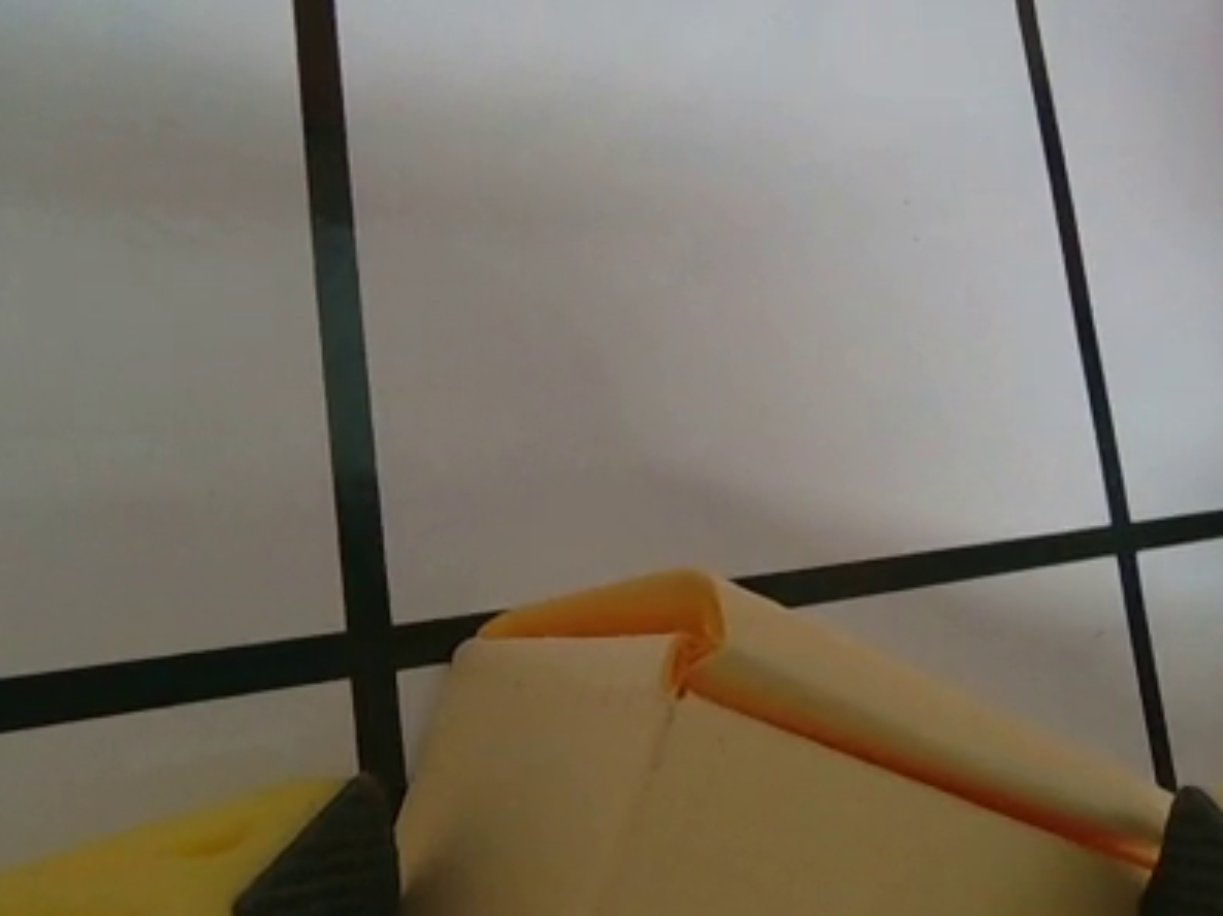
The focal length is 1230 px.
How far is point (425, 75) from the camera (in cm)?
12.0
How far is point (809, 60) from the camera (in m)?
0.148
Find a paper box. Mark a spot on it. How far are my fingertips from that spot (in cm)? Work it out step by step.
Where the fingertips would meet: at (780, 839), depth ≈ 9.4 cm
Paper box: at (738, 880), depth ≈ 7.6 cm
Forward = object depth - fingertip depth = 7.6 - 9.4 = -1.8 cm
Right of the fingertips ≈ -0.3 cm
Down from the fingertips ≈ -0.4 cm
Total distance = √(forward² + right² + down²) = √((-1.8)² + (-0.3)² + (-0.4)²) = 1.9 cm
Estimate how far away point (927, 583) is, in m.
0.142
